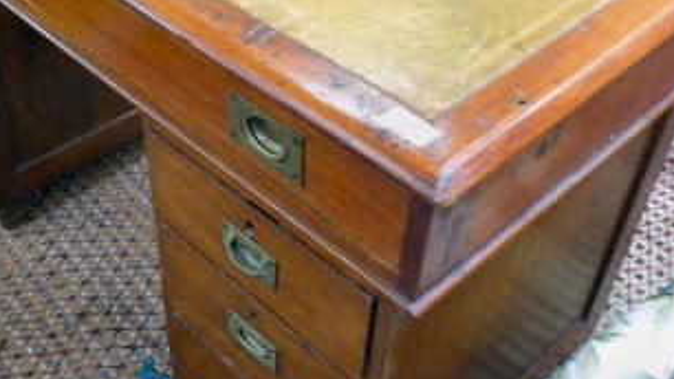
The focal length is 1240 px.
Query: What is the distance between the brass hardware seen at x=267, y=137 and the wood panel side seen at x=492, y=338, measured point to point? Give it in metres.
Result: The actual distance between the brass hardware seen at x=267, y=137 and the wood panel side seen at x=492, y=338 is close to 0.50 meters.
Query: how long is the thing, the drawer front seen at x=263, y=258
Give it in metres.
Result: End to end, the drawer front seen at x=263, y=258 spans about 0.32 meters.
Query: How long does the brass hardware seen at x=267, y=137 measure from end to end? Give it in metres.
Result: Measured along its longest side, the brass hardware seen at x=267, y=137 is about 0.10 meters.
